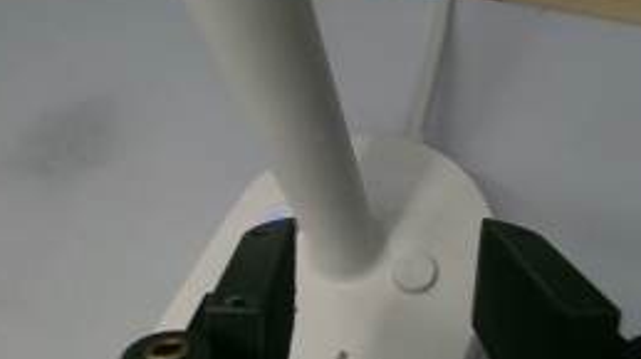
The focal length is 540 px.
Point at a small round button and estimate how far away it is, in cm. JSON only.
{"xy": [412, 271], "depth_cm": 17.2}
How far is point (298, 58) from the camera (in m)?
0.103
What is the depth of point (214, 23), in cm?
9.5
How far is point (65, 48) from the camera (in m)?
0.327
